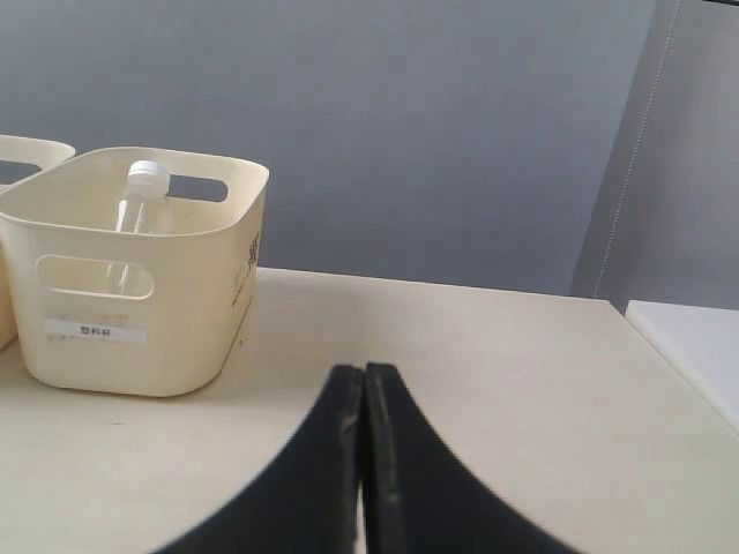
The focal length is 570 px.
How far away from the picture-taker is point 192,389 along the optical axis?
1.522 feet

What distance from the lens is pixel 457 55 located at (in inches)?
34.49

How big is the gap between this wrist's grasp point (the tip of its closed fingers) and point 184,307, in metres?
0.33

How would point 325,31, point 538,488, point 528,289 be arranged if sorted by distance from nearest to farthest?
point 538,488 < point 325,31 < point 528,289

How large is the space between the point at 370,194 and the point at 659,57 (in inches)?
19.56

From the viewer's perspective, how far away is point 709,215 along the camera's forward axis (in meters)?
0.99

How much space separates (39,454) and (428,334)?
1.179 feet

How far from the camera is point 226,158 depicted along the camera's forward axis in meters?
0.62

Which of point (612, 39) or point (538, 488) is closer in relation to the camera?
point (538, 488)

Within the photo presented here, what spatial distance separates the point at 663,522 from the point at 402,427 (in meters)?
0.40

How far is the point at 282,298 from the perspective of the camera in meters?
0.64

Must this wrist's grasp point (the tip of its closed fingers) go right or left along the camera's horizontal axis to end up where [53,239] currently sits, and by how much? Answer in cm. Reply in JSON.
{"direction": "left", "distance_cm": 21.4}

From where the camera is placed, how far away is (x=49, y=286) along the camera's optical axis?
40.9cm

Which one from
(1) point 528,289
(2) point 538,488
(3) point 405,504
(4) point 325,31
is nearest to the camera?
(3) point 405,504

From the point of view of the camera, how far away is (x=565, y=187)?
37.88 inches

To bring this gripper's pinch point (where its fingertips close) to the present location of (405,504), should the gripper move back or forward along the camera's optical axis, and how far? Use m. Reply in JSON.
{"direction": "back", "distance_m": 0.051}

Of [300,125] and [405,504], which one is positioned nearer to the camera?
[405,504]

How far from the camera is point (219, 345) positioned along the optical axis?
0.47m

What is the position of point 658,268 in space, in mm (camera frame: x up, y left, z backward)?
(-28, -517, -1021)

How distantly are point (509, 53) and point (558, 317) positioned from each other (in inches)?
17.11

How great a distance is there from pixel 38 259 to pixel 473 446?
34.8cm

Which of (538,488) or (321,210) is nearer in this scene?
(538,488)

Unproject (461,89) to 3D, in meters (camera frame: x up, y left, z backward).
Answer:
(0.256, -0.146, -0.895)

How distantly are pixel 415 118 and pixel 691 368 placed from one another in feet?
1.74

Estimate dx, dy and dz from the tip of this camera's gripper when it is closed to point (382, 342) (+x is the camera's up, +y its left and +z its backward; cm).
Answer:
(-5.9, -1.6, -45.4)

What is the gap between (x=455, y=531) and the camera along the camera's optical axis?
63mm

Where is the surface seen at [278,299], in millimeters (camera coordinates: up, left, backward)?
(-52, 99, -632)
